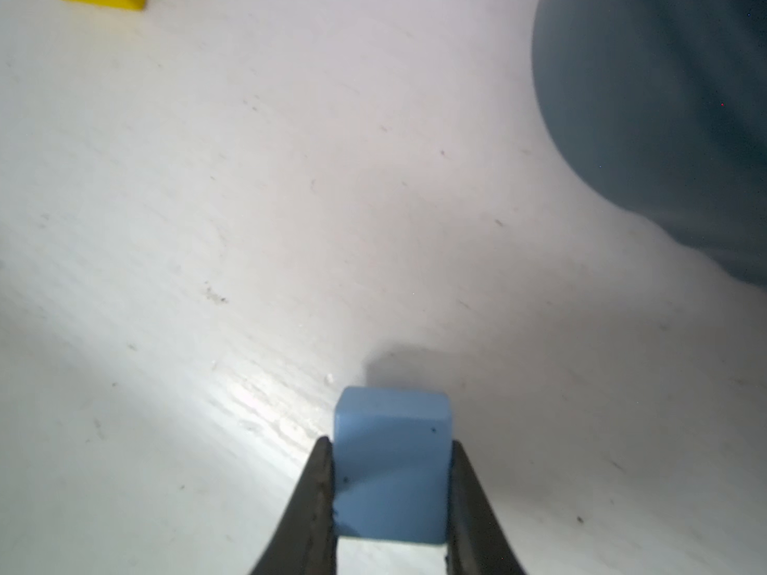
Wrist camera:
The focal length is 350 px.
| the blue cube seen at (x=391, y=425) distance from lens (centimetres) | 8 |
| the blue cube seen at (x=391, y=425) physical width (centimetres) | 3 |
